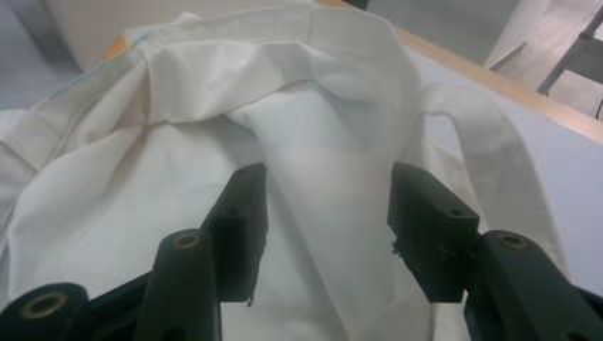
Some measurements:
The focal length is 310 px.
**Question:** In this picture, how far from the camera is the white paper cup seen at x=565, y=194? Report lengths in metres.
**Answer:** No white paper cup in view.

